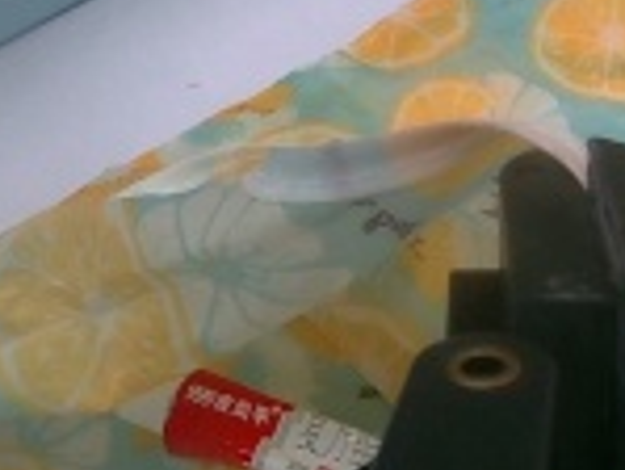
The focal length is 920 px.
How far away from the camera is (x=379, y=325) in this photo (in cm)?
22.4

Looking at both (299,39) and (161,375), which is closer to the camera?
(161,375)

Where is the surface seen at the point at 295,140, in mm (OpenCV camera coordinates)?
(-4, -28, 278)

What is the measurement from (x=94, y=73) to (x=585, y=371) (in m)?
0.28

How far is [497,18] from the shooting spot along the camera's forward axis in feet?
0.94

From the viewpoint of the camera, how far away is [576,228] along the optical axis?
9.4 centimetres

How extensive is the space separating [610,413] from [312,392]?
0.15m

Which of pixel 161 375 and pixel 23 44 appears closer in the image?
pixel 161 375

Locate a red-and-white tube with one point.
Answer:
(257, 430)

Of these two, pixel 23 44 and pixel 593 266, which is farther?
pixel 23 44

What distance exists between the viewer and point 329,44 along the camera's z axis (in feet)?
1.01

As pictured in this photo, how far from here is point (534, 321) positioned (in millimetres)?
80

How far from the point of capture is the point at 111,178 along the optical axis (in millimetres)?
291

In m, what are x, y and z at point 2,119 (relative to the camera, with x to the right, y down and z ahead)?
(-0.101, -0.039, 0.327)

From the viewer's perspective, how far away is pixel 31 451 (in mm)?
248

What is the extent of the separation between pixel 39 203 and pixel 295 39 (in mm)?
96

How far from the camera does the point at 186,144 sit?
0.29 m
